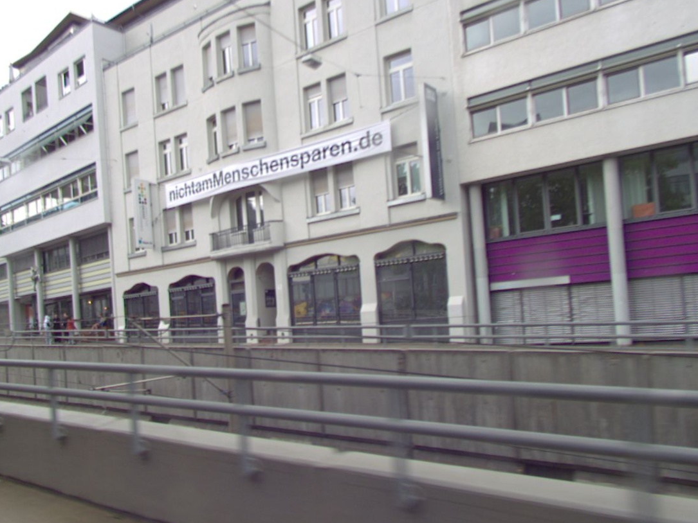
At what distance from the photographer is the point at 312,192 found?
27736 millimetres

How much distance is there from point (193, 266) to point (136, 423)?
15401 mm

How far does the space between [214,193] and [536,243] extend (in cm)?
1444

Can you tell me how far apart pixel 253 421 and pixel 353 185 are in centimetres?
1395

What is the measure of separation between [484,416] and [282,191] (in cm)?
1883

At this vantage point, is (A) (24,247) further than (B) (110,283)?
Yes

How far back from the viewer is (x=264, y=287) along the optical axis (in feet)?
96.6

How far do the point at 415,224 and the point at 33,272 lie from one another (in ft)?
95.0

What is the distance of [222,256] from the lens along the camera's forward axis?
2936 cm

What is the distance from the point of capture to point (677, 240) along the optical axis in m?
21.0

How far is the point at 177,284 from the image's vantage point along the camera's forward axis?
31963 mm

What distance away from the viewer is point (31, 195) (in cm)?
4057

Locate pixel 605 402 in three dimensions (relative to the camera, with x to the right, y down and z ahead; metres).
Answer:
(3.83, 2.09, 10.15)

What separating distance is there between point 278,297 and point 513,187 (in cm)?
1055

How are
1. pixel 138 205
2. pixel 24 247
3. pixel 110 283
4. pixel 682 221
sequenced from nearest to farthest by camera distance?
pixel 682 221
pixel 138 205
pixel 110 283
pixel 24 247

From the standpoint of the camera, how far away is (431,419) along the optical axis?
38.3ft

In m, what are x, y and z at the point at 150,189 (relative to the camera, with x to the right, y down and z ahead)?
(-10.49, -3.72, 33.21)

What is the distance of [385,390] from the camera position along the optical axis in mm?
12256

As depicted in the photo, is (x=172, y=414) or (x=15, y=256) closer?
(x=172, y=414)

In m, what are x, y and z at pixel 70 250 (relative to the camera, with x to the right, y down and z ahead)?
(-17.36, -0.73, 38.30)

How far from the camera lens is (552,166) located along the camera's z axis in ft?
73.8

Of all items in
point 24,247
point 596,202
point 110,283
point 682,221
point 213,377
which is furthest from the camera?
point 24,247

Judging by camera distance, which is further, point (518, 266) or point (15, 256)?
point (15, 256)
